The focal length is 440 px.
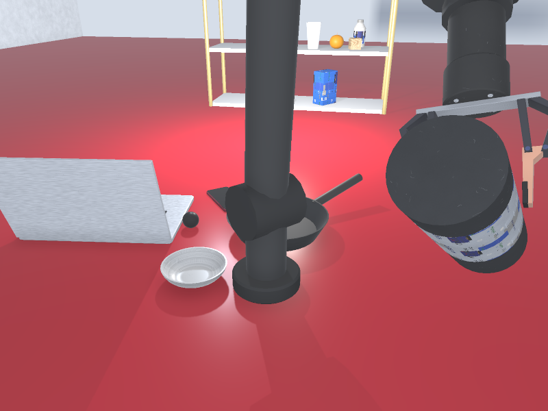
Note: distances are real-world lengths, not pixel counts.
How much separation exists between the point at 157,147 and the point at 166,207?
0.546m

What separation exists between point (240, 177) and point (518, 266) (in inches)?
30.75

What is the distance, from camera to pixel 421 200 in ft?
1.096

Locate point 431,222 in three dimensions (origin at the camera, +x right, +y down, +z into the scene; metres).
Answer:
(0.116, 0.013, 0.326)

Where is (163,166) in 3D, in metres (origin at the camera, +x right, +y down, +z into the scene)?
(-0.362, -0.129, 1.444)

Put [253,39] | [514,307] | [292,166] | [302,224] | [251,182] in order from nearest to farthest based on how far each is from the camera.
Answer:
[253,39] < [251,182] < [514,307] < [302,224] < [292,166]

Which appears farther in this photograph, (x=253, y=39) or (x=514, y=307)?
(x=514, y=307)

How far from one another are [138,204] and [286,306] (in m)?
0.378

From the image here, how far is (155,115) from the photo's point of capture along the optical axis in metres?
2.035

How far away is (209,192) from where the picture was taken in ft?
4.044

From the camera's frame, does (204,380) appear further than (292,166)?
No

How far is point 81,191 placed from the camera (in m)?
0.905

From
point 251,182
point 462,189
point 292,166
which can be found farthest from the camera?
point 292,166

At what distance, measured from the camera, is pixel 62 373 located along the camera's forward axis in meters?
0.660

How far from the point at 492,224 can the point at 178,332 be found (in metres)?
0.553

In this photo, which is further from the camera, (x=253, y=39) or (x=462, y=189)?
(x=253, y=39)

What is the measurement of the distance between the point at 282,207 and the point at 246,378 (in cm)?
27.6

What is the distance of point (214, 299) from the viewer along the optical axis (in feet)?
2.685

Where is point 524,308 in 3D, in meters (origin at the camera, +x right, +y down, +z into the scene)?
(0.452, 0.186, 0.795)

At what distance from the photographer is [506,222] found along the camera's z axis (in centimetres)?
36.4

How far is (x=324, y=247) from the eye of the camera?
38.76 inches

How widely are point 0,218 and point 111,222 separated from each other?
370 millimetres

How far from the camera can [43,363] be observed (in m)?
0.678
